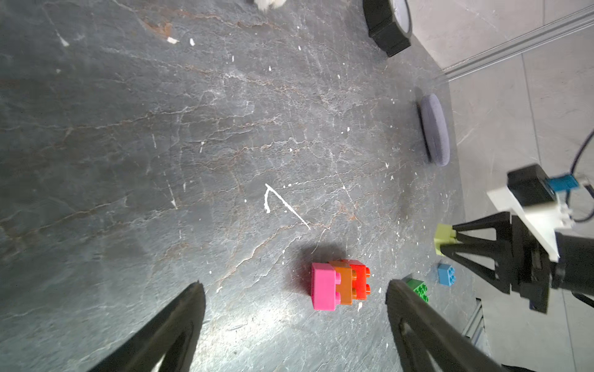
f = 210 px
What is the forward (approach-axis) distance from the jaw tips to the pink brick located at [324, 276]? The pink brick located at [324, 276] lies ahead of the gripper tips, along the gripper axis, by 6.8 centimetres.
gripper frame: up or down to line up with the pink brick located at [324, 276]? In the gripper frame, the vertical direction toward the pink brick located at [324, 276] is down.
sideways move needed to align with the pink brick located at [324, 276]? The arm's lateral step to align the jaws with the pink brick located at [324, 276] is 2.6 centimetres to the right.
